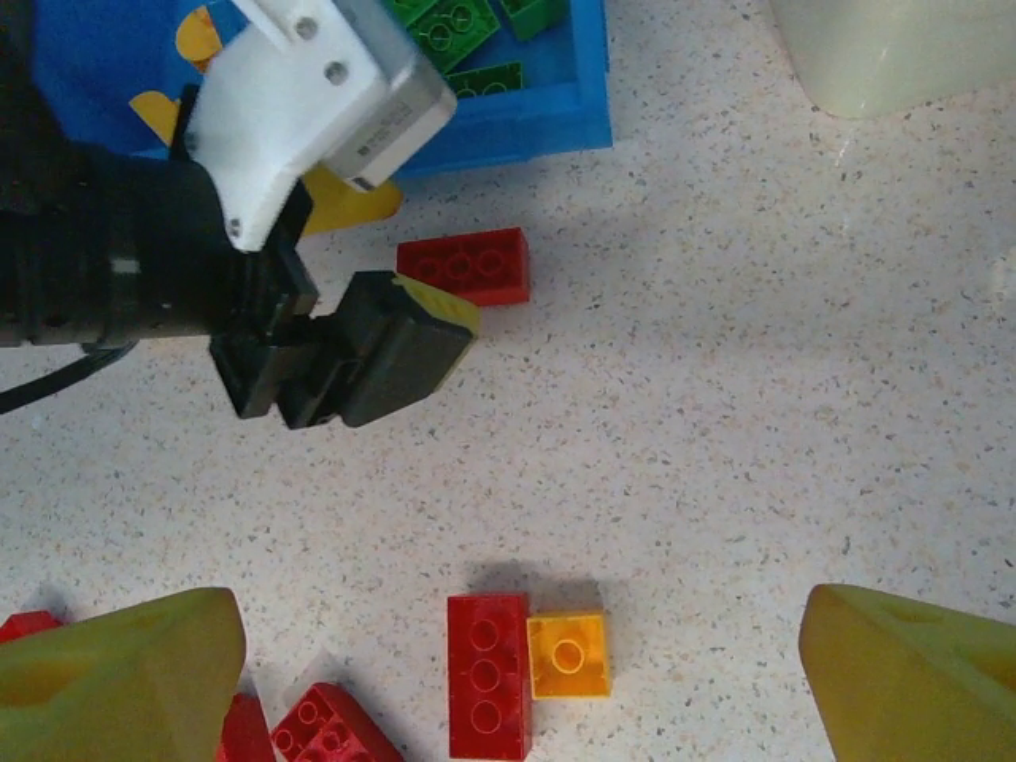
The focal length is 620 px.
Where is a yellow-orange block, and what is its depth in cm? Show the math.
Location: (569, 658)
Edge pixels: (531, 659), (606, 653)
Size in pixels = √((606 − 531)² + (659 − 653)²) = 75 px
Actual size ≈ 3.2 cm
Depth = focal length × actual size / size in pixels = 620 × 3.2 / 75 = 26.5 cm
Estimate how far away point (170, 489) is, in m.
0.34
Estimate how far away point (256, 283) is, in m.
0.19
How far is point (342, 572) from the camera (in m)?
0.30
